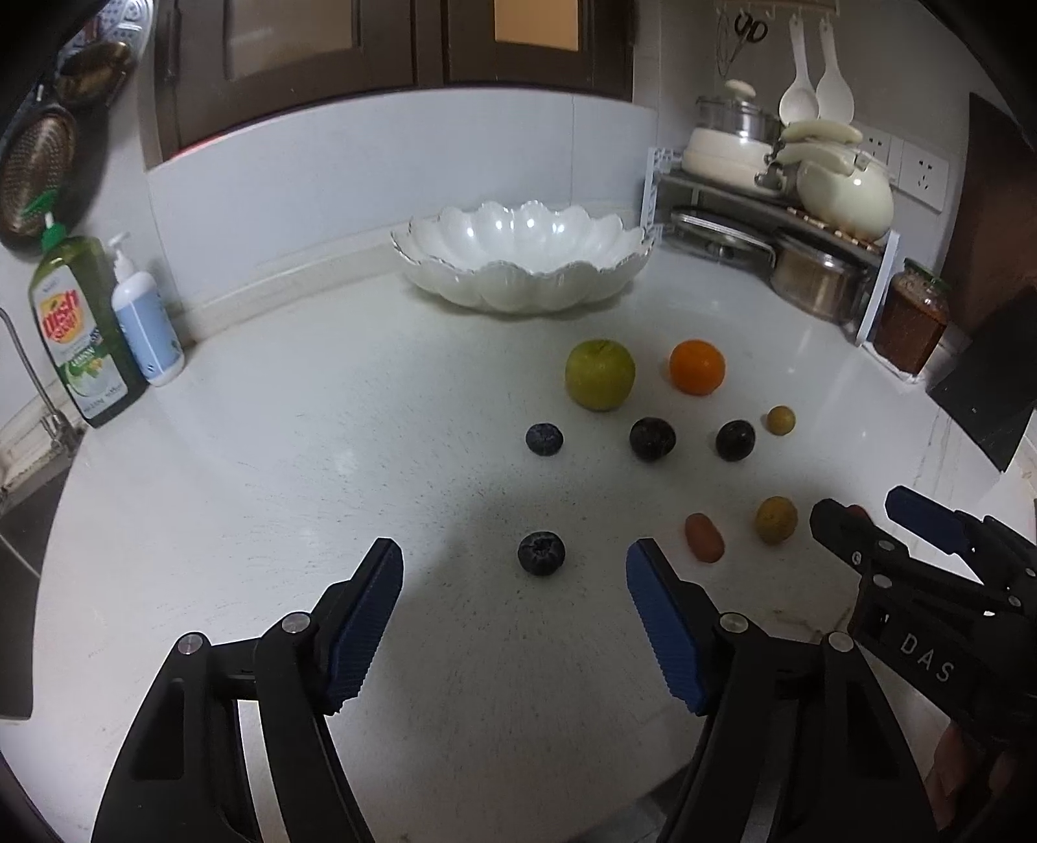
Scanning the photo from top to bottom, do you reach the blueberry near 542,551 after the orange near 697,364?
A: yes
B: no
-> A
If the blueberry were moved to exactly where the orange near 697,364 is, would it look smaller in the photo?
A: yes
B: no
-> A
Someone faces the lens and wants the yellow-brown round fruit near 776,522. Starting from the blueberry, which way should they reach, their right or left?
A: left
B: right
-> A
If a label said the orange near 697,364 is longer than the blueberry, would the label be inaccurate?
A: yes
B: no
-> B
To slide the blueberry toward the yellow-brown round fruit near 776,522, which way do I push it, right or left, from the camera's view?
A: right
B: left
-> A
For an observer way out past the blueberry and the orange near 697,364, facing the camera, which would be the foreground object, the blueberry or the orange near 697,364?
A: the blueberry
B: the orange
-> B
